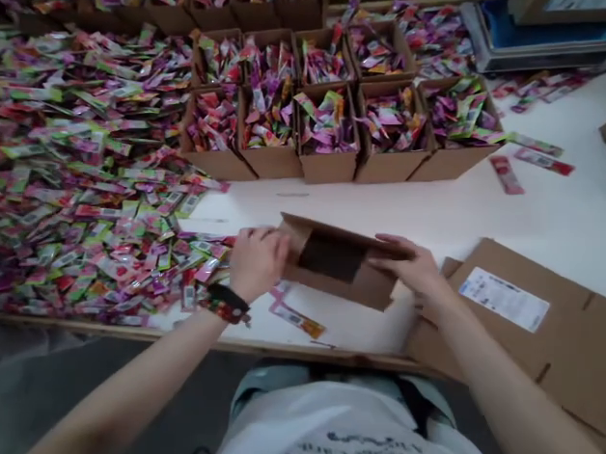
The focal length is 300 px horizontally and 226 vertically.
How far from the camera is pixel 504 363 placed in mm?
326

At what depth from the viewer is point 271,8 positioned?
619 mm

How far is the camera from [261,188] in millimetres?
700

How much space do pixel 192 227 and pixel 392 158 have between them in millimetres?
471

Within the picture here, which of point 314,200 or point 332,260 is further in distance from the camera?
point 314,200

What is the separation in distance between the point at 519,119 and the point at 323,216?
548 millimetres

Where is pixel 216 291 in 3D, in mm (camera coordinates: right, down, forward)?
(-109, 103, 394)

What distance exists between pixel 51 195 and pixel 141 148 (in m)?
0.238

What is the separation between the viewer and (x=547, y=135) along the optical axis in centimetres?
67.4

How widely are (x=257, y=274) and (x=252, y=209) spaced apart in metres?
0.339

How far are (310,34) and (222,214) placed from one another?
0.560m

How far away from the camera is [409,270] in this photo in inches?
15.65

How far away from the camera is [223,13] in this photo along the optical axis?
619 mm

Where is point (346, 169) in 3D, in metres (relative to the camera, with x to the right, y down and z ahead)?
(0.086, -0.154, 0.594)

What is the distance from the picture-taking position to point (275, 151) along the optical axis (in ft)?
1.759

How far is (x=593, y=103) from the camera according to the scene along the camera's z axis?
2.246 feet

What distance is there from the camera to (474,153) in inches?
19.83

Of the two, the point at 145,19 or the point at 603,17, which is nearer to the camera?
the point at 603,17

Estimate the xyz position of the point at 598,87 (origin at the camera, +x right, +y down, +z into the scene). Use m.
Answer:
(0.700, -0.441, 0.688)

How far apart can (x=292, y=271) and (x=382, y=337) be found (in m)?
0.268
